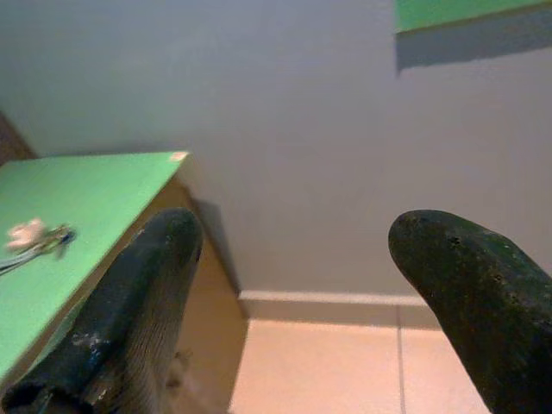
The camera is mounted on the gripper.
From the lens, the spot at (30, 149) is about 68.2 centimetres away.
As the crow flies, the spot at (451, 272) to the spot at (241, 330) is 82.0 centimetres.
Checking the spot at (408, 153) against the spot at (241, 330), the farther from the camera turns out to be the spot at (241, 330).
The camera is separated from the spot at (451, 272) by 7.7 centimetres.
The estimated depth of the spot at (240, 133) from the camera is 55.3 centimetres.
